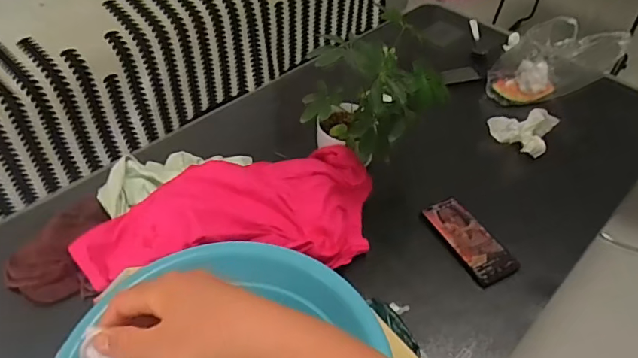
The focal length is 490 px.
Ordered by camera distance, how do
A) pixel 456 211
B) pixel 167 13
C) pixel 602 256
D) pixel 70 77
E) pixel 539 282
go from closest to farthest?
pixel 539 282
pixel 456 211
pixel 70 77
pixel 167 13
pixel 602 256

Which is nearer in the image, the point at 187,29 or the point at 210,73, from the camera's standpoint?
the point at 187,29

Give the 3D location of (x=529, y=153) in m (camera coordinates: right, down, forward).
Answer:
(0.383, -0.047, 0.899)

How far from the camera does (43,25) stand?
1249mm

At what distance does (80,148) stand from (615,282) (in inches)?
62.31

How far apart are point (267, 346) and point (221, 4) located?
4.271 ft

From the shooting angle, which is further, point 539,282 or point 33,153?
point 33,153

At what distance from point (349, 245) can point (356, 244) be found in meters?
0.01

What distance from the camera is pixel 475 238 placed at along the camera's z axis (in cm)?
78.4

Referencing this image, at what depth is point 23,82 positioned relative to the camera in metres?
1.15

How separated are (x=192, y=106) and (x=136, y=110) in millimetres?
181

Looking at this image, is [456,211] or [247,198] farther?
[456,211]

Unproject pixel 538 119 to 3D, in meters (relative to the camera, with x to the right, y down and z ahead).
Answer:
(0.409, -0.112, 0.920)

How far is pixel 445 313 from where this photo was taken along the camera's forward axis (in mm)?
701

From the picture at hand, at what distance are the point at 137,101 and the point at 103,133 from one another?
0.12m

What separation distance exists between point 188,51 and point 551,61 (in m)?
0.94

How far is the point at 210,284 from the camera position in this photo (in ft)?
0.94

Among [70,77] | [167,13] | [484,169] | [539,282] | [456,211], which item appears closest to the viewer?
[539,282]

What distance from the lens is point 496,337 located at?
68.6cm

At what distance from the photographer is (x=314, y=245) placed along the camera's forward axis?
70.3cm

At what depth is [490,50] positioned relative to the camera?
3.795ft

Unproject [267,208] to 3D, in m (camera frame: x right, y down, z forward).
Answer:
(-0.076, 0.044, 0.730)

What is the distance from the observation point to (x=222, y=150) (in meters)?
1.05
